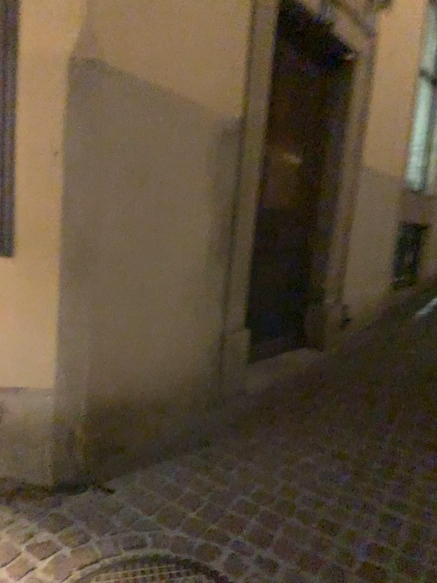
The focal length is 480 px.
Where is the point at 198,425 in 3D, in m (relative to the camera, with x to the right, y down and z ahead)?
(-0.10, 0.73, 2.52)

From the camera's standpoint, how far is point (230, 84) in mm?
2326

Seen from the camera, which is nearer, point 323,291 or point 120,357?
point 120,357

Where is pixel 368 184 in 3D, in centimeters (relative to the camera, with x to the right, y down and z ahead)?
(124, -83, 398)

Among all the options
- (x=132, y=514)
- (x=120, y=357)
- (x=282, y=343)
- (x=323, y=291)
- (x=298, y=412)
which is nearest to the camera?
(x=132, y=514)

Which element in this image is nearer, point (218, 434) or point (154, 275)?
point (154, 275)

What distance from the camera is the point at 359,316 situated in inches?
167

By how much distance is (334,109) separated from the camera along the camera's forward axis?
3.61 m

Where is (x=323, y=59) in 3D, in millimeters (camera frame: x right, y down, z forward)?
(723, -1547, 3309)

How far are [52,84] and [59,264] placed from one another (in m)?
0.66

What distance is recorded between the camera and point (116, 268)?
194 centimetres

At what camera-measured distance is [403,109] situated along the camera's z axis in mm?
4082

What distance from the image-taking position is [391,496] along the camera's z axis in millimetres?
2100

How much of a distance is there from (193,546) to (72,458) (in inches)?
24.1

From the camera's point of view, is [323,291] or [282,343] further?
[323,291]

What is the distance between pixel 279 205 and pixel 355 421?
1447mm

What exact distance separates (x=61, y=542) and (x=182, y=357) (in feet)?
3.09

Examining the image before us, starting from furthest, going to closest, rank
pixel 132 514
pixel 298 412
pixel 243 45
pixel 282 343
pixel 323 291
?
pixel 323 291 > pixel 282 343 > pixel 298 412 > pixel 243 45 > pixel 132 514

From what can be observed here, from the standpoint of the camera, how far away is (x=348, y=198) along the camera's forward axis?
3773mm

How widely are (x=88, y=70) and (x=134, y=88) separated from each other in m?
0.19

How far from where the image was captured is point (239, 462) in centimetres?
225

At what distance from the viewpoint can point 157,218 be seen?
2.07 meters

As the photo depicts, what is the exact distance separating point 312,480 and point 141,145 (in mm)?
1616
